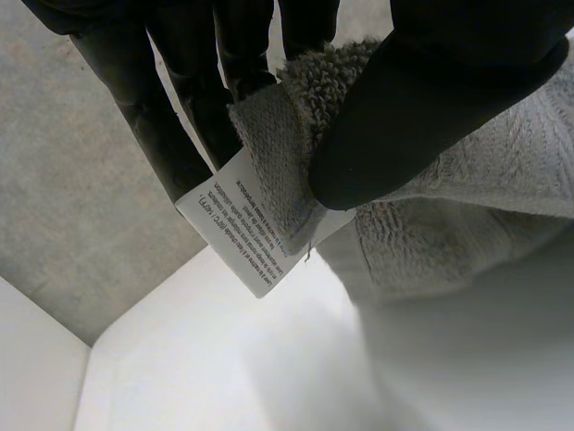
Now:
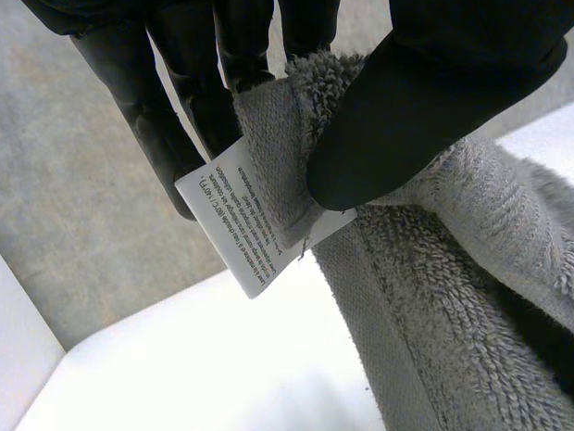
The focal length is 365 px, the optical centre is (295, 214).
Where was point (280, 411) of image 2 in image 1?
[301, 334]
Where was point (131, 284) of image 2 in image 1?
[131, 274]
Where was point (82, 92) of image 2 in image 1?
[33, 105]
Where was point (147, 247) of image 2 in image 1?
[137, 237]
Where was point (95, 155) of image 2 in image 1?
[64, 164]
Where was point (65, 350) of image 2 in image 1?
[89, 346]
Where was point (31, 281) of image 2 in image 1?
[38, 294]
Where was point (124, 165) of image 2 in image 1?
[95, 167]
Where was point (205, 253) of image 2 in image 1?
[192, 230]
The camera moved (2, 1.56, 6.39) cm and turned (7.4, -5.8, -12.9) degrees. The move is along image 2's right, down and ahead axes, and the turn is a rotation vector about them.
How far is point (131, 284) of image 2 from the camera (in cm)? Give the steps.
Same point in image 1: (131, 274)
Lens distortion: small
Corrected for the turn = (131, 274) rotated by (-7.4, 5.8, 12.9) degrees = (156, 286)
Shift in x = 156 - 131 = 25 px
Pixels from centre = 156 - 295 = -139 px
Depth = (focal length × move right - pixels from centre × move ahead) / shift = (365 × 2 - (-139) × 6.39) / 25 = (730 - (-888.21)) / 25 = 1618.21 / 25 = 64.7 cm
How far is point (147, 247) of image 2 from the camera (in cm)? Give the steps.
Same point in image 1: (137, 237)
Lens distortion: small
Corrected for the turn = (137, 237) rotated by (-7.4, 5.8, 12.9) degrees = (171, 252)
Shift in x = 171 - 147 = 24 px
Pixels from centre = 171 - 295 = -124 px
Depth = (focal length × move right - pixels from centre × move ahead) / shift = (365 × 2 - (-124) × 6.39) / 24 = (730 - (-792.36)) / 24 = 1522.36 / 24 = 63.4 cm
